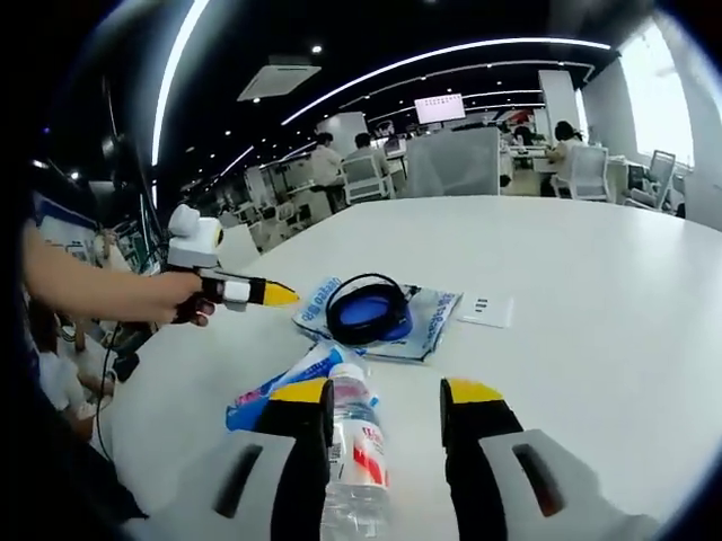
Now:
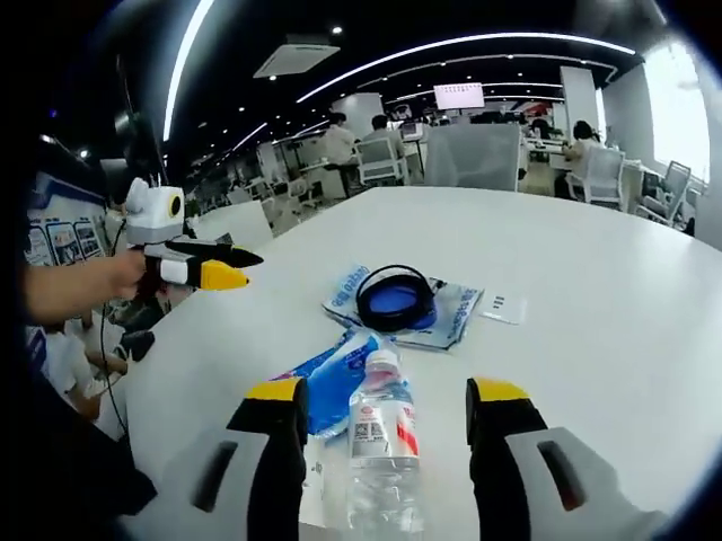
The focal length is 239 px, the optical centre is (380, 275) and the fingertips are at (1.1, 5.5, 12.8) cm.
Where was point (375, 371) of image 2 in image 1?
[339, 385]
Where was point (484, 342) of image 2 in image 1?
[462, 348]
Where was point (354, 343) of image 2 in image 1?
[316, 356]
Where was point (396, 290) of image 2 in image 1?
[368, 300]
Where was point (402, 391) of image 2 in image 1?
[364, 409]
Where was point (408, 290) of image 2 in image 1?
[381, 299]
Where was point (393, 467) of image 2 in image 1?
[351, 494]
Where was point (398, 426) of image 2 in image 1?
[356, 449]
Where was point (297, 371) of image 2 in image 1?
[263, 388]
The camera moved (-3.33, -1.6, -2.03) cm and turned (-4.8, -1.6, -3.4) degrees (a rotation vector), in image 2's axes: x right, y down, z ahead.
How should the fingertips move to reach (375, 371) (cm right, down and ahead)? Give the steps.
Match in image 1: (339, 385)
Lens distortion: too large to triangulate
Estimated depth ≈ 21.8 cm
Right of the camera ≈ -0.4 cm
Down from the camera ≈ 9.3 cm
From the fingertips = (right, down, depth) - fingertips = (-0.4, 9.3, 21.8) - (1.1, 5.5, 12.8) = (-1.5, 3.8, 9.0) cm
Would the fingertips close on that exact spot? no
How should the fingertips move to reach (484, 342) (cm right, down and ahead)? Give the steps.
Match in image 1: (462, 348)
Lens distortion: too large to triangulate
Estimated depth ≈ 26.5 cm
Right of the camera ≈ 12.8 cm
Down from the camera ≈ 8.2 cm
From the fingertips = (right, down, depth) - fingertips = (12.8, 8.2, 26.5) - (1.1, 5.5, 12.8) = (11.7, 2.7, 13.7) cm
Would the fingertips close on that exact spot? no
